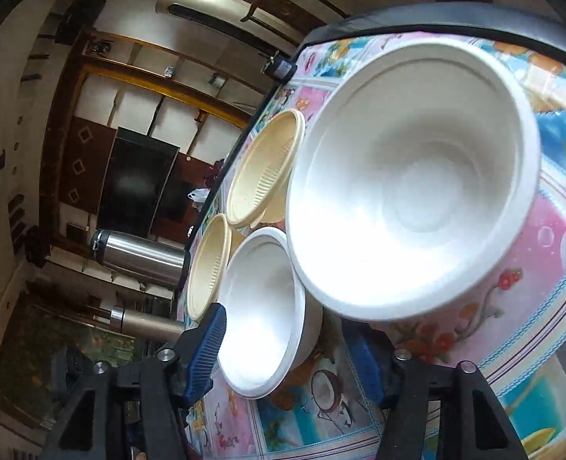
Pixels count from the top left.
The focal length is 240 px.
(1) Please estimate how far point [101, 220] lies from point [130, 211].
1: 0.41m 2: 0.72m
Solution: 1: 0.41m
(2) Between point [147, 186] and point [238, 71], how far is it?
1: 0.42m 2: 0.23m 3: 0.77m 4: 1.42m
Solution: 4: 1.42m
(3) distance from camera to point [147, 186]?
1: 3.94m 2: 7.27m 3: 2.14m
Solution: 3: 2.14m
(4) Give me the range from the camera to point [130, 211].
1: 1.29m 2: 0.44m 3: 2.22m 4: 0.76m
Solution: 3: 2.22m
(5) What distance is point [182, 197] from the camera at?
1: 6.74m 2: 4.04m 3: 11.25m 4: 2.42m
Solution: 4: 2.42m
